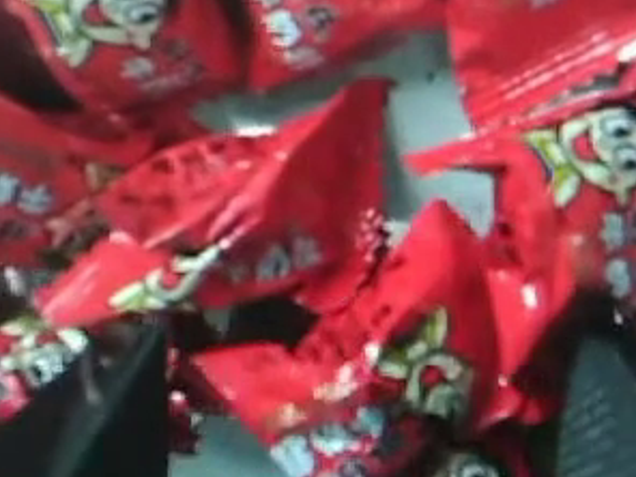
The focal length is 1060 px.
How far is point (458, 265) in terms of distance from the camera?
0.11 meters

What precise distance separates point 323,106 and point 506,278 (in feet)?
0.11

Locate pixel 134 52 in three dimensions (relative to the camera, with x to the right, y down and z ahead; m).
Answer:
(-0.021, -0.021, 0.121)

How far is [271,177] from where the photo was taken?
0.391 feet

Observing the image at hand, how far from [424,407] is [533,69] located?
0.04 meters

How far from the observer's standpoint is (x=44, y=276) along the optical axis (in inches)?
5.32

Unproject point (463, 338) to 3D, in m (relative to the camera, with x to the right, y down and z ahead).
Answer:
(0.015, 0.011, 0.114)

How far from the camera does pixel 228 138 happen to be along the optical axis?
0.12 metres

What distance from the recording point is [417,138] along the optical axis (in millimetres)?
130

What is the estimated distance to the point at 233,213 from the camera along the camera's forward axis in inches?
4.68

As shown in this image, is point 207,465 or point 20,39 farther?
point 207,465

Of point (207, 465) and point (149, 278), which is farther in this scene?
point (207, 465)

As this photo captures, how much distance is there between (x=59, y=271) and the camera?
0.13 meters

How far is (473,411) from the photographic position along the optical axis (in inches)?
4.59

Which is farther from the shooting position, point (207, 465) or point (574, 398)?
point (207, 465)

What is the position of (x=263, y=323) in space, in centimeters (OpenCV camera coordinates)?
(-0.6, 1.0, 13.0)

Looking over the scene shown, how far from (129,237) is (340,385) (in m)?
0.03

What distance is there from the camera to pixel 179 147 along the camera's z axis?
0.13m

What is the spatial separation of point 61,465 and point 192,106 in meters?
0.06

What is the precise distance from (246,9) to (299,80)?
0.038 ft

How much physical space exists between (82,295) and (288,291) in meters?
0.02
